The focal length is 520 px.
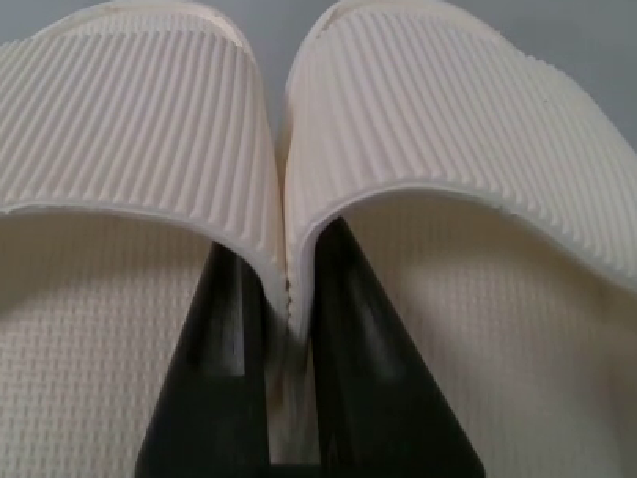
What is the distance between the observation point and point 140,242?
0.13 meters

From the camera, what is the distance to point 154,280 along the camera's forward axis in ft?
0.39

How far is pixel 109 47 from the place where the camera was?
5.15 inches

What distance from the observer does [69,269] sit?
0.12m

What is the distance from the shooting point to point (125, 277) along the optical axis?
0.388ft

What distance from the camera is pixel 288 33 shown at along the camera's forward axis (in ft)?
1.49

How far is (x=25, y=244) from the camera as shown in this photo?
12.0 centimetres

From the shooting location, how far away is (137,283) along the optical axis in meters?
0.12
